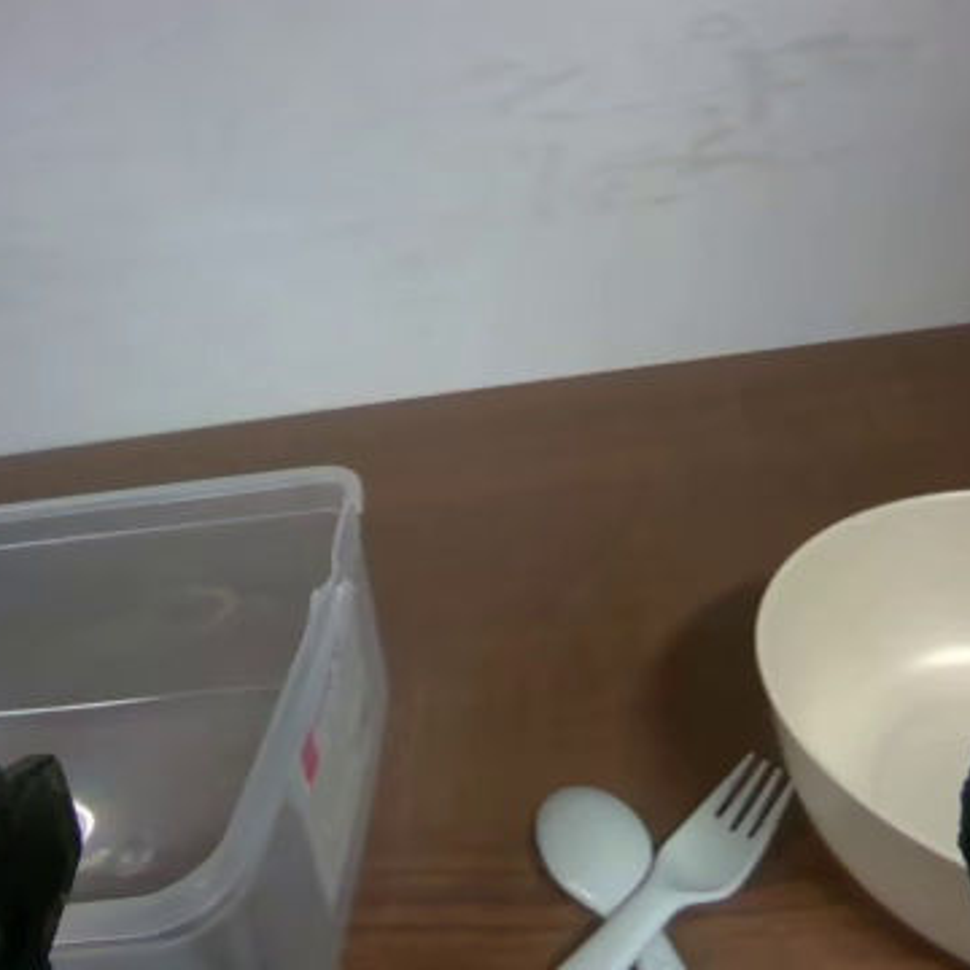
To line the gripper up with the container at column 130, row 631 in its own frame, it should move 15.6 cm to the left and 13.9 cm down.
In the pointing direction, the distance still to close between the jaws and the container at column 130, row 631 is 23.6 cm.
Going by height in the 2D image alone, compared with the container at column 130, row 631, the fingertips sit lower.
